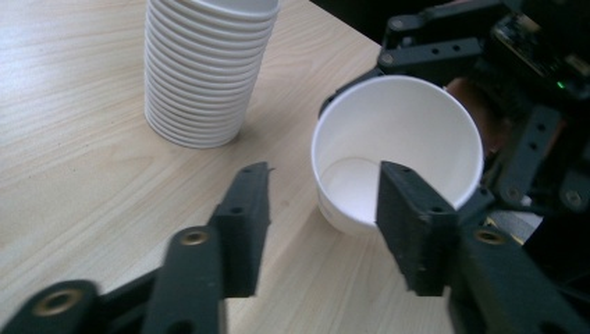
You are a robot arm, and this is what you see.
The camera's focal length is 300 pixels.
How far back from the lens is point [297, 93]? ~31.4 centimetres.
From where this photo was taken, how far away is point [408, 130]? ~15.8 centimetres.
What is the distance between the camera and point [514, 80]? ~14.1 centimetres.
